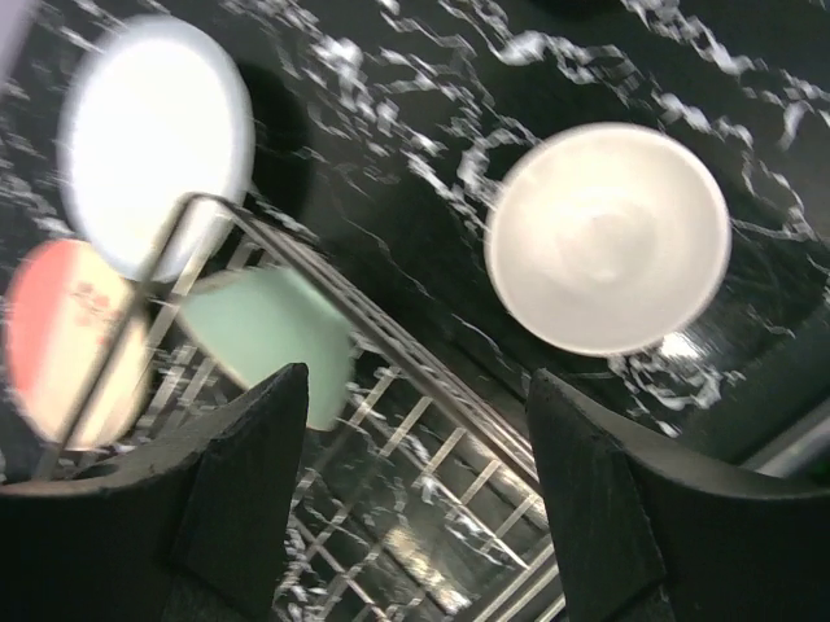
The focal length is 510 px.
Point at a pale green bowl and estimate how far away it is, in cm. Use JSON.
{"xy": [257, 320], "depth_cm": 26.4}
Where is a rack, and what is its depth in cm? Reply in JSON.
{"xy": [419, 508], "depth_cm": 36.9}
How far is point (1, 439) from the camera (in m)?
0.57
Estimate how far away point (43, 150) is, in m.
0.52
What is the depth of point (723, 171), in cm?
28.6
